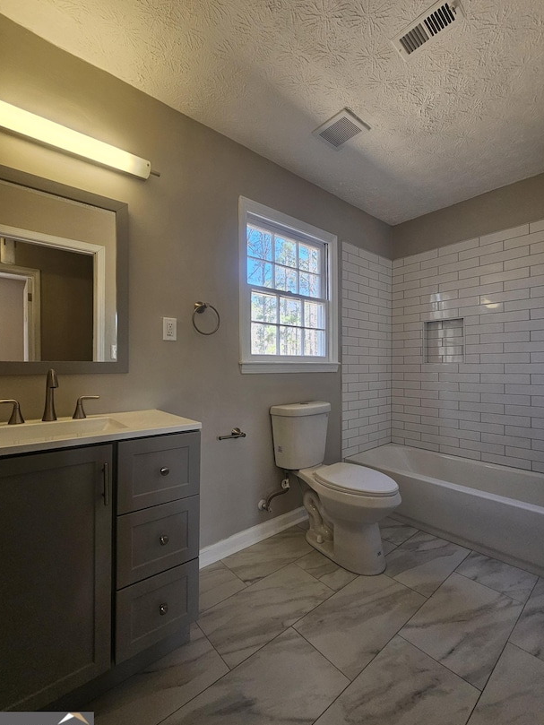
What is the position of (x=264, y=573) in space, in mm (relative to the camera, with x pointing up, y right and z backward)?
(-1162, -41, -1627)

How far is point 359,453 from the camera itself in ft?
8.68

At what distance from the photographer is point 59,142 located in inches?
49.0

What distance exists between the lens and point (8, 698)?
2.57ft

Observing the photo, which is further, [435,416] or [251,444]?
[435,416]

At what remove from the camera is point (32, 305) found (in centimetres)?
122

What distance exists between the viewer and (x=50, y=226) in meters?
1.26

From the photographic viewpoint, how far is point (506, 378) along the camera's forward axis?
2354mm

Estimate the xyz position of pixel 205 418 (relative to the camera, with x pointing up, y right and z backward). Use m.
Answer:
(-0.32, -0.38, -1.70)

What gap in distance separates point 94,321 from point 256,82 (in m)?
1.37

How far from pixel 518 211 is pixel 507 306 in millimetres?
708

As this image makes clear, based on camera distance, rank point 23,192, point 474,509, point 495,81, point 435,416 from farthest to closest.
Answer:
point 435,416
point 474,509
point 495,81
point 23,192

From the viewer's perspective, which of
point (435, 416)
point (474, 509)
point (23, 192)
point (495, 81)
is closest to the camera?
point (23, 192)

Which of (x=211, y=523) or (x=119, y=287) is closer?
(x=119, y=287)

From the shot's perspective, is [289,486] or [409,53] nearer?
[409,53]

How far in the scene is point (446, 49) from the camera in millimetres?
1331

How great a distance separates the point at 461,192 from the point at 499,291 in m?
0.85

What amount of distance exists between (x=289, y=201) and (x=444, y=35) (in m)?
1.08

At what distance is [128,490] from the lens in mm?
1008

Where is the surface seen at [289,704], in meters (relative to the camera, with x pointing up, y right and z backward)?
(-1.14, 0.06, -0.98)

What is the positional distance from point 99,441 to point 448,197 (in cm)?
303

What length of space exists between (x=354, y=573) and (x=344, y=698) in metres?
0.69

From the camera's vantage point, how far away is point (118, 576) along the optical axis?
984 millimetres
